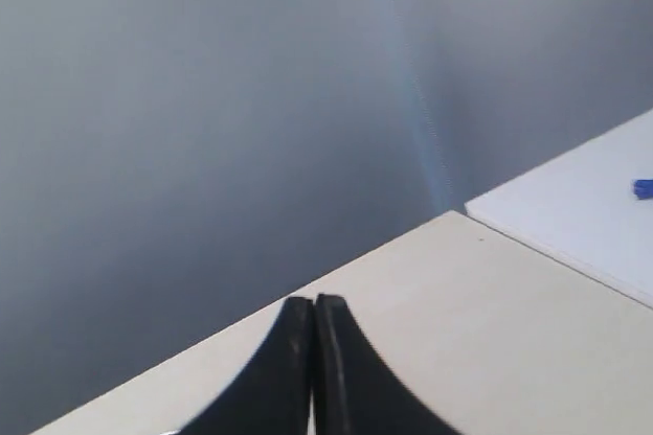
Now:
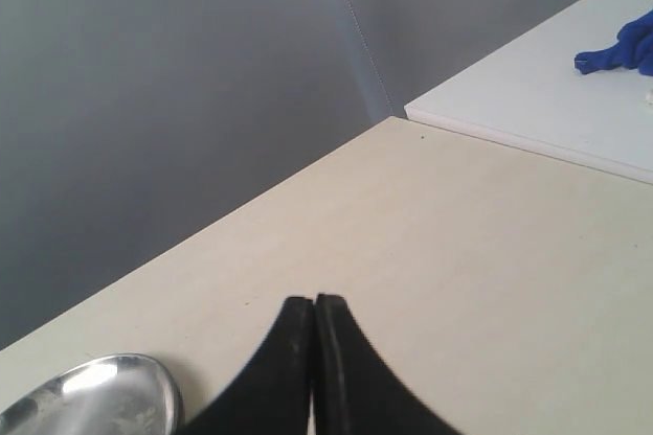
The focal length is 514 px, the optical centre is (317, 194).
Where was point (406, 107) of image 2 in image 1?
[466, 204]
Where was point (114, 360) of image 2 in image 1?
hidden
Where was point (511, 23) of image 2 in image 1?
[572, 120]
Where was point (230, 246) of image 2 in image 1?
hidden
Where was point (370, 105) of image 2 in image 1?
[430, 187]
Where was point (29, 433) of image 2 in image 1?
out of view
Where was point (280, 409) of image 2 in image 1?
on the gripper
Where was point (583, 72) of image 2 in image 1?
[640, 198]
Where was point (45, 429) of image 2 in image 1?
out of view
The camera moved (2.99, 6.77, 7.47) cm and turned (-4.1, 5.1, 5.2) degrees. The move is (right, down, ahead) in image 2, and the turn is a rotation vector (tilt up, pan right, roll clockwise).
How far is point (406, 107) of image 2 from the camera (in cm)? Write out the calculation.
In image 1: (466, 204)
Lens distortion: small
With the camera's turn undone = (466, 204) rotated by (4.1, -5.1, -5.2) degrees = (416, 156)
Disparity in y = 156 − 107 = 49 px
Pixels from centre = 156 − 194 = -38 px
Depth = (focal length × move down − pixels from centre × move ahead) / disparity = (514 × 6.77 − (-38) × 7.47) / 49 = (3479.78 − (-283.86)) / 49 = 3763.64 / 49 = 76.8 cm
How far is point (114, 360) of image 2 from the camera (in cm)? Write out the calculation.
In image 1: hidden, so can't triangulate
Depth by eye ≈ 49.2 cm
